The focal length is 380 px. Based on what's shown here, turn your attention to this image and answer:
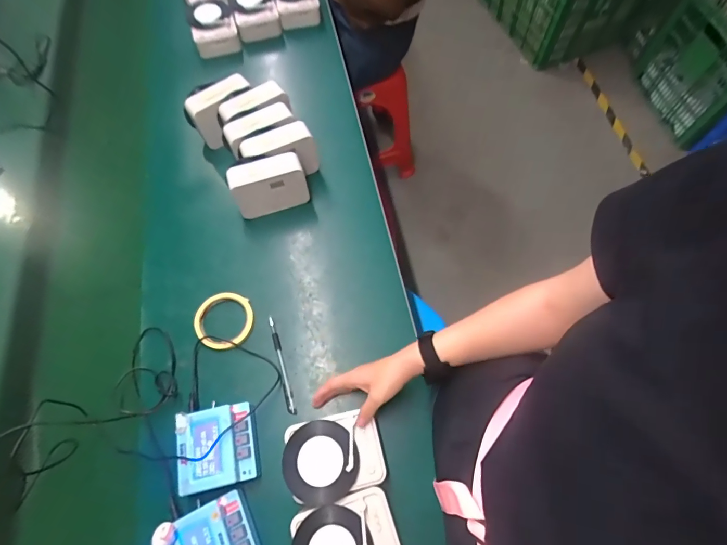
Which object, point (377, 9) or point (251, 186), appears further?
point (377, 9)

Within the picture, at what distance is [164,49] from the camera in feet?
2.78

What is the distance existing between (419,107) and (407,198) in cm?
44.0

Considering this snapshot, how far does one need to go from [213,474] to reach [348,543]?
19.6 cm

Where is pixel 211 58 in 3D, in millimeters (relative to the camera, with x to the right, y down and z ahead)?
(-347, -488, 871)

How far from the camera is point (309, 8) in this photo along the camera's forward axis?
2.909 ft

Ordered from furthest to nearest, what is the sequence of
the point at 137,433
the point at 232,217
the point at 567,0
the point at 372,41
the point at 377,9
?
the point at 567,0, the point at 372,41, the point at 377,9, the point at 232,217, the point at 137,433

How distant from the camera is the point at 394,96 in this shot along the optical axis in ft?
4.47

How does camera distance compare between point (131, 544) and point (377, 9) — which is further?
point (377, 9)

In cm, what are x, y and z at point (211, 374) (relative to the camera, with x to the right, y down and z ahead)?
(-23.9, 16.1, 60.2)

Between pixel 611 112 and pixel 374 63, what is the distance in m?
1.14

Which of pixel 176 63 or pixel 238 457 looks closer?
pixel 238 457

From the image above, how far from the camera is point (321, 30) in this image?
0.92 meters

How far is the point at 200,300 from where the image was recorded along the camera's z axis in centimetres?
63.4

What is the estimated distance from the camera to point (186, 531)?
0.48m

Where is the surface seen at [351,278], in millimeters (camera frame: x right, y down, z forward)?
(-21, 11, 675)

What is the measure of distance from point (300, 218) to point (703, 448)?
631 mm

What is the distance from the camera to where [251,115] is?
2.209ft

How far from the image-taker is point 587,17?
64.54 inches

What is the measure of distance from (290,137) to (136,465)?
561mm

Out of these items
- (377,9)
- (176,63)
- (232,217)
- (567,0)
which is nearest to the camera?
(232,217)

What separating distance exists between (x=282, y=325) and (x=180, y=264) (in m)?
0.21

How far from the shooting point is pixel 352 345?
0.62 m
